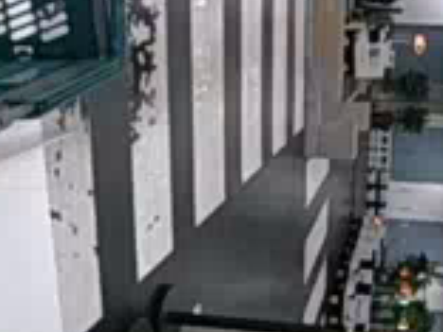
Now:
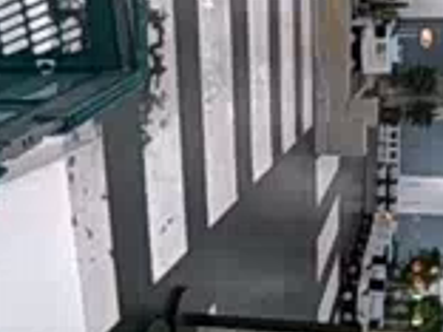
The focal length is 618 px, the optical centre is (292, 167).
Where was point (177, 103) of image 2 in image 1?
[167, 101]
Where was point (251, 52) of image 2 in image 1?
[243, 52]
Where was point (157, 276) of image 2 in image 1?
[142, 275]
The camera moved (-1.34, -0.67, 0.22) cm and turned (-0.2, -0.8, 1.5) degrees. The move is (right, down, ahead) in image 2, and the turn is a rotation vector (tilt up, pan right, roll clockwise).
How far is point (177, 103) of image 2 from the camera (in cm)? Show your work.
In image 1: (167, 101)
Lens distortion: small
With the camera's turn undone = (167, 101) rotated by (0.2, 0.8, -1.5) degrees = (174, 102)
Parallax in x = 174 − 177 = -3 px, too small to triangulate
Estimated depth ≈ 289.7 cm
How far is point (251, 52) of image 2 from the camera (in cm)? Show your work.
In image 1: (243, 52)
Lens distortion: small
With the camera's turn undone = (243, 52) rotated by (0.2, 0.8, -1.5) degrees = (249, 51)
Parallax in x = 249 − 251 = -2 px, too small to triangulate
Estimated depth ≈ 410.3 cm
